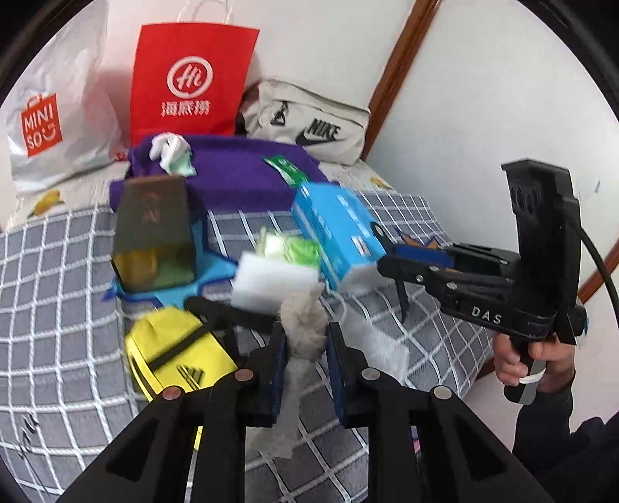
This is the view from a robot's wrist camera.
Which one is closer up, the spot at 358,165 or the spot at 431,385?
Answer:
spot at 431,385
Which one is closer up, the spot at 380,292 or the spot at 231,397?
Answer:
spot at 231,397
Which one is closer up, the spot at 248,159 or the spot at 166,186?
Answer:
spot at 166,186
How far does the spot at 238,446 lie from the point of view of this shot? Report lengths in cm. Number only.
Answer:
4.8
